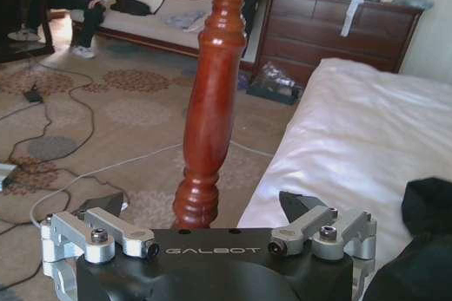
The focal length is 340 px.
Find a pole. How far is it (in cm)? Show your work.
Pixel: (216, 81)
Edge pixels: (197, 65), (237, 71)
Apparent span = √((237 - 197)² + (71 - 65)²) = 40 px
Actual span ≈ 7.5 cm
Depth = focal length · actual span / apparent span = 340 · 7.5 / 40 = 63.8 cm
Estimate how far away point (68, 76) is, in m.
2.79
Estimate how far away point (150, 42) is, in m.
3.27
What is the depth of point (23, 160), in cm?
163.6
